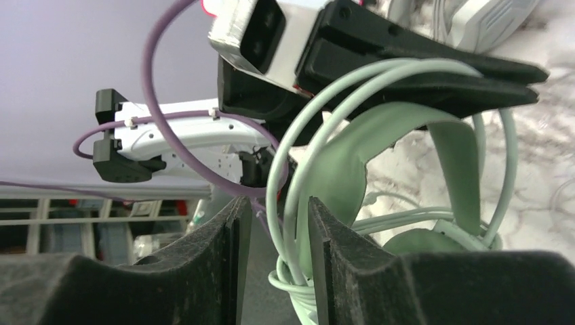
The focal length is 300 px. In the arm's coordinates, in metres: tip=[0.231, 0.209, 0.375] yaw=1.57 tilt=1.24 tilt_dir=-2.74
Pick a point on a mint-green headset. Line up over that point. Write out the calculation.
Mint-green headset: at (330, 177)
Going straight down, the gripper lands at: (493, 209)
Error right in the image ~ 0.012 m, ignoring height (the point only appears left of the landing spot because of the viewpoint)
Error up in the image ~ 0.013 m
Image right, in the arm's axes = (cos(yaw), sin(yaw)) = (cos(1.57), sin(1.57)) = (0.001, 1.000)
Image up, in the arm's axes = (-sin(yaw), cos(yaw)) = (-1.000, 0.001)
Move = error right * image right + error up * image up = 0.012 * (0.001, 1.000) + 0.013 * (-1.000, 0.001) = (-0.013, 0.012) m
Target = tip + move = (0.231, 0.209) + (-0.013, 0.012) = (0.218, 0.221) m
Distance to move = sqrt((-0.013)**2 + 0.012**2) = 0.018 m
Lined up already (within 0.02 m)? 0.018 < 0.02, so yes
